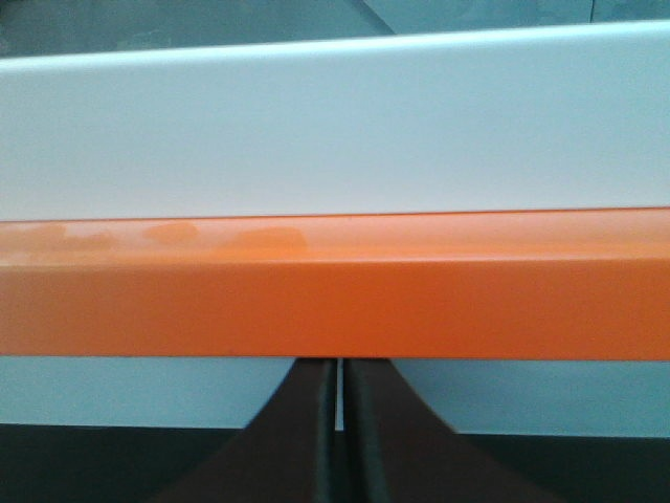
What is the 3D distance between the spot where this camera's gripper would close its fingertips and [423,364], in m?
0.065

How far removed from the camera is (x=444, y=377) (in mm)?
178

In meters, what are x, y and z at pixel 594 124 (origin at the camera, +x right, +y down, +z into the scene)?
(0.049, -0.021, 0.098)

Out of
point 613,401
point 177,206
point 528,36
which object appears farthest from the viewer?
point 613,401

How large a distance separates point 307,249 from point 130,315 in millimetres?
37

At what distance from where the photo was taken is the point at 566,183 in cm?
10.5

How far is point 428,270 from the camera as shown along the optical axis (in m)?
0.091

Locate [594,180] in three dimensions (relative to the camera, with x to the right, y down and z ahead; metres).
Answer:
(0.052, -0.011, 0.104)

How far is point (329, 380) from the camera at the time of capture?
9.4 centimetres

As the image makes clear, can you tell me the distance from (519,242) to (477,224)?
1.2 centimetres

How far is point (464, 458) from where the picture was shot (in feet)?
0.224

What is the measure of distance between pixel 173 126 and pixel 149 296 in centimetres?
3.5

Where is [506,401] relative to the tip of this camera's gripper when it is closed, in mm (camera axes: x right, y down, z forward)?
(59, 27, 58)

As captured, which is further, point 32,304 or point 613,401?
point 613,401

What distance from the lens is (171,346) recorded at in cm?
10.1

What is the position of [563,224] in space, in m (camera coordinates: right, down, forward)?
(0.044, -0.002, 0.101)

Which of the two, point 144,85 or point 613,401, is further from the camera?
point 613,401

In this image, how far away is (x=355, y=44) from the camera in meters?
0.096

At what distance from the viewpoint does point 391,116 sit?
0.101m

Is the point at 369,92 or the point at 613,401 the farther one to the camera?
the point at 613,401

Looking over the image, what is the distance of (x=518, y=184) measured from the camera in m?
0.106

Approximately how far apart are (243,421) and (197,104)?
3.81 inches

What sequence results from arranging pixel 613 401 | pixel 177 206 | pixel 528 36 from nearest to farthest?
1. pixel 528 36
2. pixel 177 206
3. pixel 613 401

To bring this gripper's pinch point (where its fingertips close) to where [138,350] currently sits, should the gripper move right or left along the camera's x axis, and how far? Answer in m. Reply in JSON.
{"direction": "left", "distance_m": 0.038}

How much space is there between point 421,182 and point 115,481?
0.163 metres

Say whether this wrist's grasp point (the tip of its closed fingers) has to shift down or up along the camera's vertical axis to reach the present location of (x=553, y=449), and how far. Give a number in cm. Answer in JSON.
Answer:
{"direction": "down", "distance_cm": 4.5}

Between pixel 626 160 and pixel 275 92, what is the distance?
0.227ft
